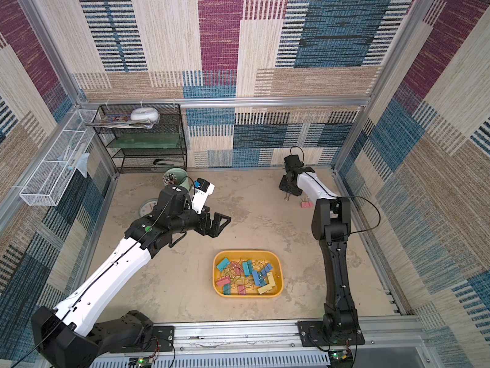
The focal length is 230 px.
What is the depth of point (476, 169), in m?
0.591
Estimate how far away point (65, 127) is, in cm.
83.4
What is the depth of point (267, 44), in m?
0.804
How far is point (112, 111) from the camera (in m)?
0.957
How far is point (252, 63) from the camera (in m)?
0.855
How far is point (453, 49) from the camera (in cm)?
63.9
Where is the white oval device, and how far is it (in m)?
(142, 114), 0.905 m
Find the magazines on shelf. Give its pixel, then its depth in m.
(107, 120), 0.927 m
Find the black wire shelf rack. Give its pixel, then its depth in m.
(139, 138), 1.002 m
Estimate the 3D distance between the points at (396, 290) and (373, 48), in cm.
89.2
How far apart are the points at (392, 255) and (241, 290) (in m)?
0.596
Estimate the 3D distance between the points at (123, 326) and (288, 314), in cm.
53.3
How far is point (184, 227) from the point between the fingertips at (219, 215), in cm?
15.1
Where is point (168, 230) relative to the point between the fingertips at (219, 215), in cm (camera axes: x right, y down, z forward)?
-12.0, 1.5, -18.1
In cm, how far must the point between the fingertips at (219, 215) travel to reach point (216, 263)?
24.4
